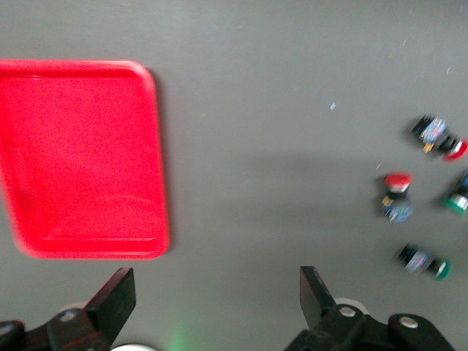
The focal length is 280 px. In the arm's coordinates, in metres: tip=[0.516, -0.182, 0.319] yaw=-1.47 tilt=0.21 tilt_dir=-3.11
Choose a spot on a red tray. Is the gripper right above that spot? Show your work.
Red tray: at (82, 160)
Spot straight below the gripper: (232, 158)
Offset right in the image ≈ -0.254 m
Offset up in the image ≈ 0.003 m
Image right, in the arm's axes = (cos(yaw), sin(yaw)) = (cos(-1.47), sin(-1.47)) = (0.101, -0.995)
Image up, in the arm's axes = (-sin(yaw), cos(yaw)) = (0.995, 0.101)
Move = offset right · image right + offset up · image up = -0.254 · (0.101, -0.995) + 0.003 · (0.995, 0.101) = (-0.023, 0.253) m
Target = tip + move = (0.516, -0.182) + (-0.023, 0.253) = (0.493, 0.071) m
Length of the move = √((-0.023)² + 0.253²) = 0.254 m
Lined up (within 0.02 m)? 0.254 ≥ 0.02, so no
